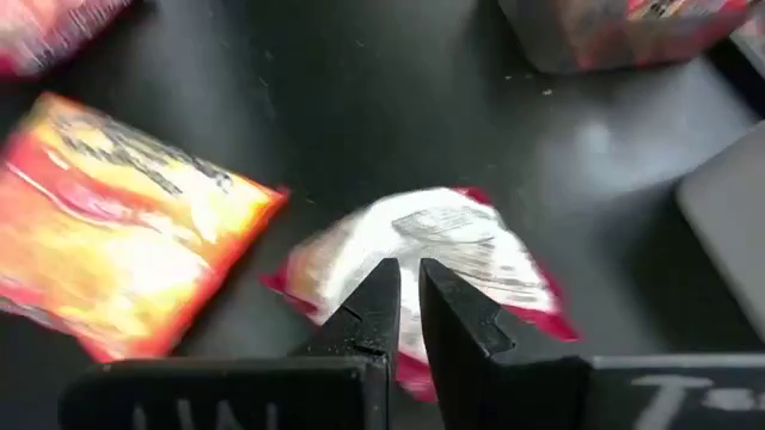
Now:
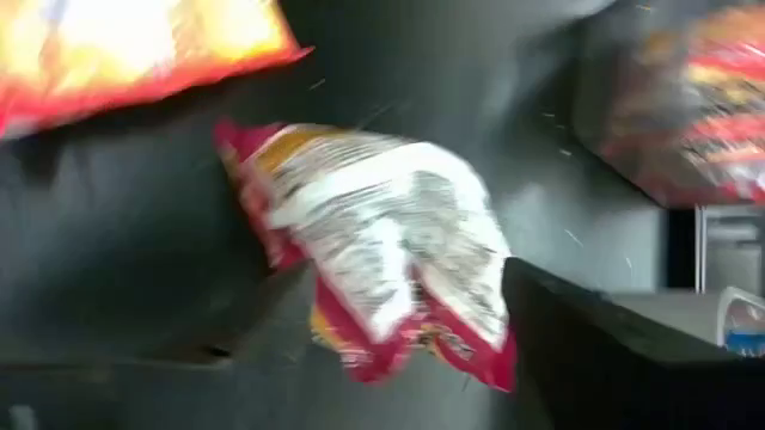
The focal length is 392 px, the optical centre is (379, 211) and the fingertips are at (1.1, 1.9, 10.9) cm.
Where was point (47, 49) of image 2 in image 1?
[138, 309]
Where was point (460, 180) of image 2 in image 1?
[435, 203]
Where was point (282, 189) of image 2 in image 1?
[316, 297]
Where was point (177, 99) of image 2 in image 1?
[231, 277]
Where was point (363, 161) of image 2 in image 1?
[347, 245]
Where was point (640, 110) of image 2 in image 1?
[583, 12]
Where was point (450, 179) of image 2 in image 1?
[422, 209]
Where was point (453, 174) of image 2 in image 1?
[426, 206]
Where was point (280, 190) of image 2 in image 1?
[315, 299]
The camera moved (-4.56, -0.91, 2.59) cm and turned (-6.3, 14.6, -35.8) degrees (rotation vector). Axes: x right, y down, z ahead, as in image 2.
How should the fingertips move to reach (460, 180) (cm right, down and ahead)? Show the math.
In image 1: (435, 203)
Lens distortion: small
Corrected for the turn = (435, 203) rotated by (6.3, -14.6, 35.8) degrees = (348, 166)
Shift in x = 348 - 460 = -112 px
Pixels from centre = 348 - 379 = -31 px
Depth = (focal length * move right - pixels from centre * move ahead) / shift = (392 * (-4.56) - (-31) * 2.59) / (-112) = (-1787.52 - (-80.29)) / (-112) = -1707.23 / (-112) = 15.2 cm
Right of the camera = (x - centre x) * depth / focal length = (460 - 379) * 15.2 / 392 = 3.1 cm
Down from the camera = (y - centre y) * depth / focal length = (180 - 211) * 15.2 / 392 = -1.2 cm
From the fingertips = (right, down, depth) - fingertips = (3.1, -1.2, 15.2) - (1.1, 1.9, 10.9) = (2.0, -3.1, 4.3) cm
Between the fingers? no
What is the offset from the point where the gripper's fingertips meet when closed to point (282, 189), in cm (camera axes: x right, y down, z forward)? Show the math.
In image 1: (316, 297)
Lens distortion: small
Corrected for the turn = (316, 297) rotated by (6.3, -14.6, 35.8) degrees = (185, 172)
Shift in x = 185 - 282 = -97 px
Pixels from centre = 185 - 379 = -194 px
Depth = (focal length * move right - pixels from centre * move ahead) / shift = (392 * (-4.56) - (-194) * 2.59) / (-97) = (-1787.52 - (-502.46)) / (-97) = -1285.06 / (-97) = 13.2 cm
Right of the camera = (x - centre x) * depth / focal length = (282 - 379) * 13.2 / 392 = -3.3 cm
Down from the camera = (y - centre y) * depth / focal length = (189 - 211) * 13.2 / 392 = -0.7 cm
From the fingertips = (right, down, depth) - fingertips = (-3.3, -0.7, 13.2) - (1.1, 1.9, 10.9) = (-4.4, -2.6, 2.3) cm
Between the fingers? no
